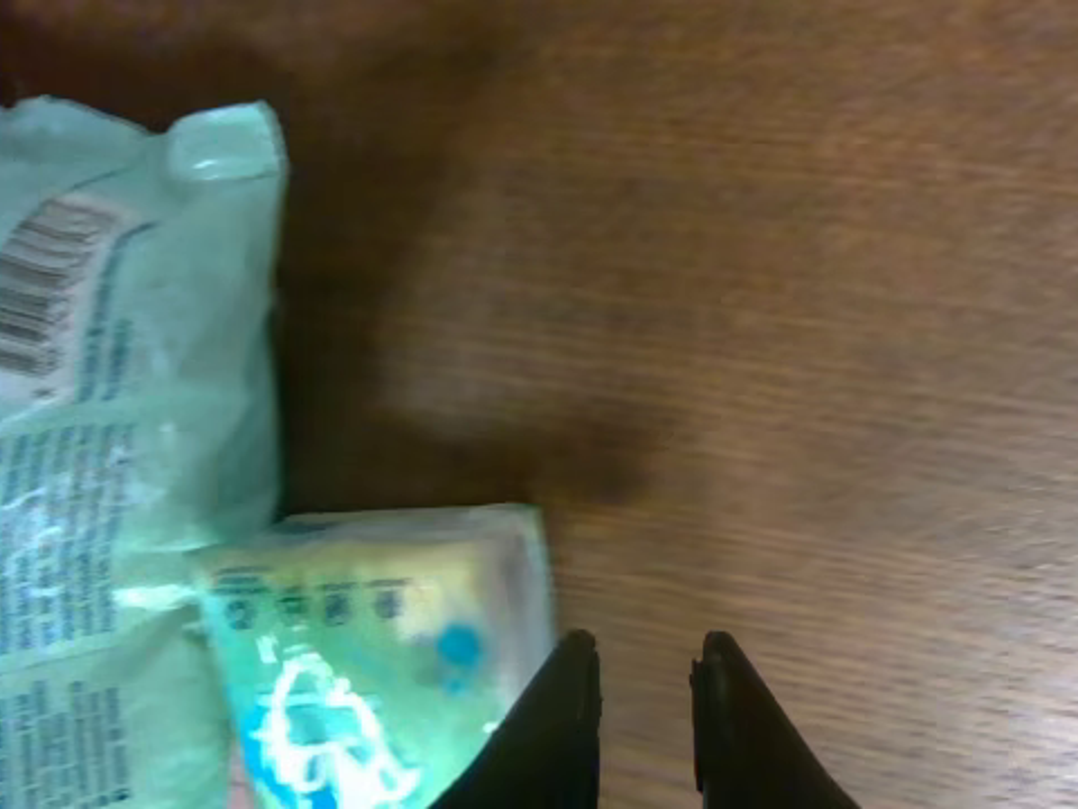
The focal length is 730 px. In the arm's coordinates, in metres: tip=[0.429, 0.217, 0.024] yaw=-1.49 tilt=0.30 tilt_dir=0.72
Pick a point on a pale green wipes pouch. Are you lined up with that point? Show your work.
Pale green wipes pouch: pixel (102, 221)
Where the gripper would land: (674, 575)
Gap right in the image: about -0.076 m
Gap up in the image: about 0.057 m
Image right, in the arm's axes = (cos(yaw), sin(yaw)) = (cos(-1.49), sin(-1.49)) = (0.081, -0.997)
Image up, in the arm's axes = (-sin(yaw), cos(yaw)) = (0.997, 0.081)
Move = gap right * image right + gap up * image up = -0.076 * (0.081, -0.997) + 0.057 * (0.997, 0.081) = (0.051, 0.080) m
Goal = tip + move = (0.429, 0.217) + (0.051, 0.080) = (0.480, 0.297) m
Distance to move = sqrt(0.051^2 + 0.080^2) = 0.095 m
Lined up (within 0.02 m)? 0.095 >= 0.02, so no
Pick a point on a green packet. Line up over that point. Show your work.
Green packet: pixel (382, 628)
Where the gripper would land: (674, 575)
Gap right in the image: about -0.036 m
Gap up in the image: about 0.003 m
Image right, in the arm's axes = (cos(yaw), sin(yaw)) = (cos(-1.49), sin(-1.49)) = (0.081, -0.997)
Image up, in the arm's axes = (-sin(yaw), cos(yaw)) = (0.997, 0.081)
Move = gap right * image right + gap up * image up = -0.036 * (0.081, -0.997) + 0.003 * (0.997, 0.081) = (0.000, 0.036) m
Goal = tip + move = (0.429, 0.217) + (0.000, 0.036) = (0.429, 0.253) m
Distance to move = sqrt(0.000^2 + 0.036^2) = 0.036 m
Lined up before the move (within 0.02 m)? 0.036 >= 0.02, so no
